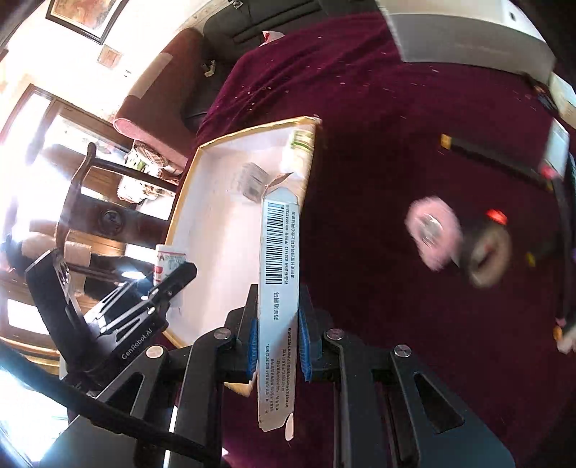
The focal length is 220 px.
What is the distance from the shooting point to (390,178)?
0.21 m

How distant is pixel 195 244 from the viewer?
35.0 centimetres

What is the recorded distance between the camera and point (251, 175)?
0.919 feet

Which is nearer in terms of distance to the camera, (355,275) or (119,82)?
(355,275)

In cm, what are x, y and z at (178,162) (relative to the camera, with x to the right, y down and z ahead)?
(-64.0, -47.4, 125.1)

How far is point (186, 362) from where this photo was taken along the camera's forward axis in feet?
0.22

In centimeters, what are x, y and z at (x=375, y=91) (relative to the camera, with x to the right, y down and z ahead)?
(13.5, -20.3, 24.0)

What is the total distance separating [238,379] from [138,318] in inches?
4.26

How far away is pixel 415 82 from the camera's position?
8.19 inches

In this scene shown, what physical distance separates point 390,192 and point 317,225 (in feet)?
0.29

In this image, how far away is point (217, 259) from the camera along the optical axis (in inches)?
12.26

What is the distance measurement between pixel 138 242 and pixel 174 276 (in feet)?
1.91

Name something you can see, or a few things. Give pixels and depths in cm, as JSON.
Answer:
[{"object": "long white carton", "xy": [279, 288], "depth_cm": 9.9}]

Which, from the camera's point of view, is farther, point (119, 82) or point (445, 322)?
point (119, 82)

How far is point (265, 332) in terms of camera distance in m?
0.09

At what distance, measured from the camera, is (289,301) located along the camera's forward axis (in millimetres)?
99

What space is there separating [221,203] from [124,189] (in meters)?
2.18

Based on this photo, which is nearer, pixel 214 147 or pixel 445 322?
pixel 445 322
